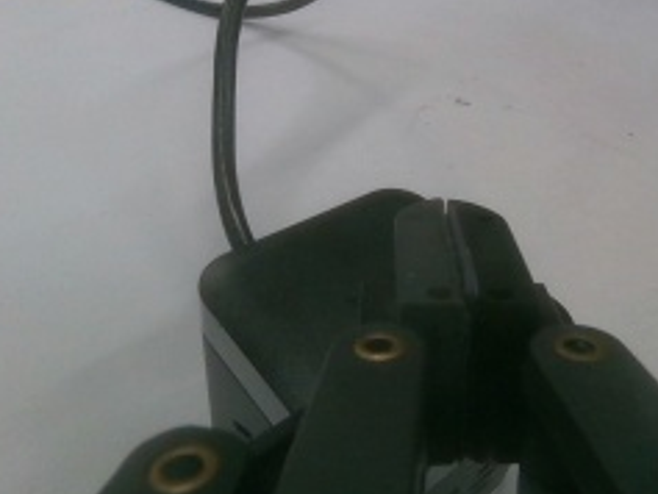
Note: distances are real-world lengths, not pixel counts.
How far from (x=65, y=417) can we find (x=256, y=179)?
0.109 m

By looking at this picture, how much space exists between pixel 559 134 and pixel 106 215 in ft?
0.666

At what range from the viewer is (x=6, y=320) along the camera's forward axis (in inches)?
7.16

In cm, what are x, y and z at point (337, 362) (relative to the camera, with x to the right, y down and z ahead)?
(0.1, 1.3, 7.2)

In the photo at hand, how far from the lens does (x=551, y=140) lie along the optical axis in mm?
277

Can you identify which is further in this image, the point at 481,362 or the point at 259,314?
the point at 259,314

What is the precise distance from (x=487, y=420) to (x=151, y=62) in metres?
0.263

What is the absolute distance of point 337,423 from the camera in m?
0.062

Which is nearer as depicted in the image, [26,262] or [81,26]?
[26,262]

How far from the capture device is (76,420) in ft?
0.528

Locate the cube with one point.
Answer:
(284, 278)

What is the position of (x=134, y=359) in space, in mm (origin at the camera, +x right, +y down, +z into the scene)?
(-53, 31, 175)

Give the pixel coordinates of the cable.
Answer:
(226, 117)

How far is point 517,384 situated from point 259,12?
0.988ft

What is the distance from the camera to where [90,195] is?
22.2 cm

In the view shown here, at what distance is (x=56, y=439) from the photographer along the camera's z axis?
0.157 m

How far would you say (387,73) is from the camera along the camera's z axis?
0.309 m

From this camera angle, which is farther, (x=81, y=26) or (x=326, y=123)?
(x=81, y=26)

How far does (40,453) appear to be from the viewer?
0.154 m
